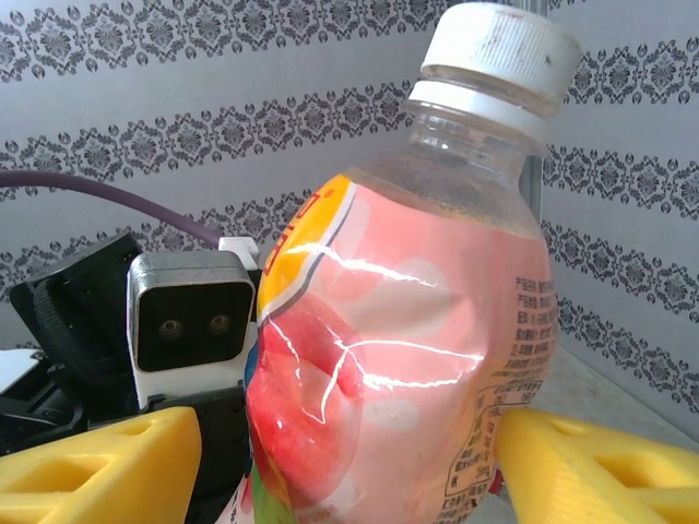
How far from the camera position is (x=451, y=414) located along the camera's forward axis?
2.79 inches

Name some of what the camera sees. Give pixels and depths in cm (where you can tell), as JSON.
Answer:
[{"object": "purple cable", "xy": [109, 197]}, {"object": "pink bottle", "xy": [404, 360], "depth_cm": 7.3}]

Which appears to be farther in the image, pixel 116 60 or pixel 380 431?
pixel 116 60

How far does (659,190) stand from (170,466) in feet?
2.17

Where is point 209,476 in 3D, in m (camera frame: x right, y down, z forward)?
(-0.061, 0.091, 0.185)

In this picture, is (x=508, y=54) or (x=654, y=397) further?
(x=654, y=397)

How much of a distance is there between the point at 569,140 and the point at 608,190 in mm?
104

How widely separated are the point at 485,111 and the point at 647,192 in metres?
0.61

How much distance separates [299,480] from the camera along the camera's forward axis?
0.259 feet

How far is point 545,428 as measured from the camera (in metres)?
0.08

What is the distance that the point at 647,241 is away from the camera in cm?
59.0

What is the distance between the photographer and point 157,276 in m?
0.15

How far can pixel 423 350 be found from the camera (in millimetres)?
72

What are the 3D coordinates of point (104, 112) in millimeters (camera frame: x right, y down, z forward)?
(-313, -196, 543)

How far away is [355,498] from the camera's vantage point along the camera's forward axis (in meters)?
0.07

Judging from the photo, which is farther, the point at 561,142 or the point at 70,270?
the point at 561,142

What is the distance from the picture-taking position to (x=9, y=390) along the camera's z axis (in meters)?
0.25

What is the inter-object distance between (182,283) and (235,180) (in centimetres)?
49.9
